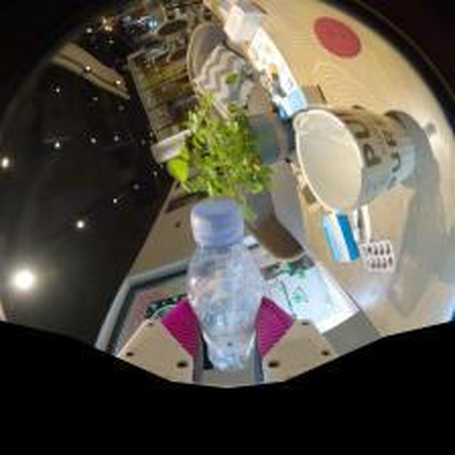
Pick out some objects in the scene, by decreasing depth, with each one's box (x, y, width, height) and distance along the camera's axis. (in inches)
- chair: [187, 22, 120, 238], 56.8 in
- green potted plant: [167, 91, 128, 128], 13.1 in
- blue white medicine box: [321, 213, 39, 49], 11.9 in

